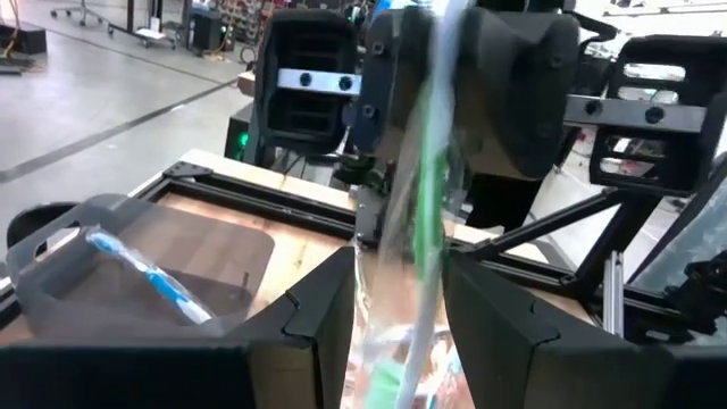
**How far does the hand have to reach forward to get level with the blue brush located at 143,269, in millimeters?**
236

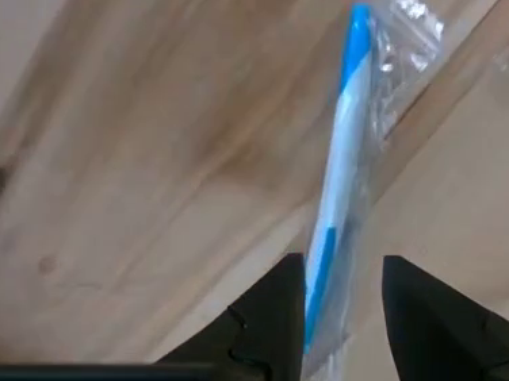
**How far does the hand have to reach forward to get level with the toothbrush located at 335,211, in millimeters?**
30

